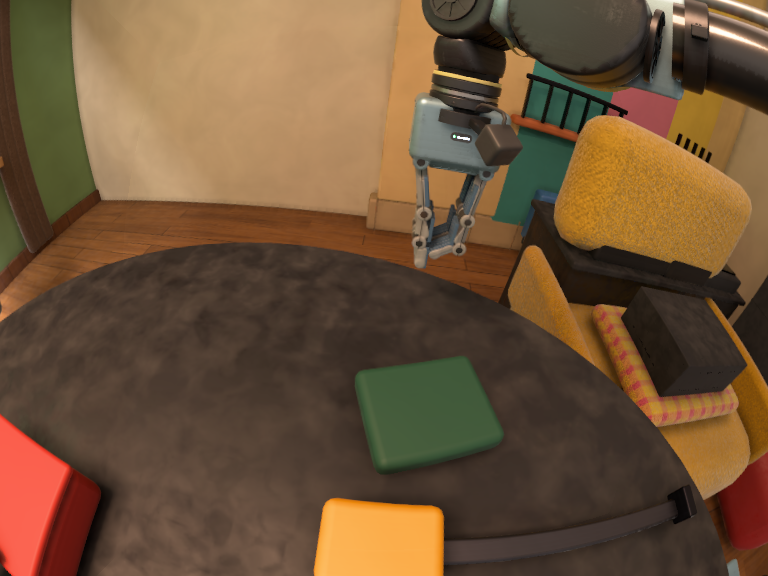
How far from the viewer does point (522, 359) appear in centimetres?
39.6

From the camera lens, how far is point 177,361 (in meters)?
0.33

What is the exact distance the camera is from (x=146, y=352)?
33.2cm

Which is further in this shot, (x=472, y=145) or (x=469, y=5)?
(x=472, y=145)

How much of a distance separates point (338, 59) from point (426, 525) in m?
2.06

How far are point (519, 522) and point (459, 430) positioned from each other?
113 millimetres

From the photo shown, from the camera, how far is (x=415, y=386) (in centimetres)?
31.8

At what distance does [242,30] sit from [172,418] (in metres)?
2.15

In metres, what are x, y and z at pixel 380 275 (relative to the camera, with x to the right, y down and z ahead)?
(-0.005, -0.019, 0.495)

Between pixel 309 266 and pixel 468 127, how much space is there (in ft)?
1.05

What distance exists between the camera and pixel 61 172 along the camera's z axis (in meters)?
1.67

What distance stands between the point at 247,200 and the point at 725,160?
3672 millimetres

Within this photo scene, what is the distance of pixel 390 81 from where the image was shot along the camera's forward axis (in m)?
1.55

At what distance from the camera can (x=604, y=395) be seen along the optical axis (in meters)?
0.36

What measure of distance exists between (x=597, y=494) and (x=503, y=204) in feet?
6.30

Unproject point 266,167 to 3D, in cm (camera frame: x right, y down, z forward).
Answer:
(-79.5, -81.5, 206.0)

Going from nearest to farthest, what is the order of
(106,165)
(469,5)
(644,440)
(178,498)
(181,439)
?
(469,5) < (178,498) < (181,439) < (644,440) < (106,165)

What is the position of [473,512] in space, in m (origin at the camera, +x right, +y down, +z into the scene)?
(0.081, 0.204, 0.248)

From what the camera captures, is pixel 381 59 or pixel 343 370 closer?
pixel 343 370

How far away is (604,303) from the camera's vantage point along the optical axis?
1056 mm

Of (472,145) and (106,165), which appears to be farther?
(106,165)

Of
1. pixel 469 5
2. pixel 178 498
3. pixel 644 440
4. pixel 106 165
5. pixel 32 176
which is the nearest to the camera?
pixel 469 5

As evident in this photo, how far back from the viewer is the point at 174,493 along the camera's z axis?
0.22 m
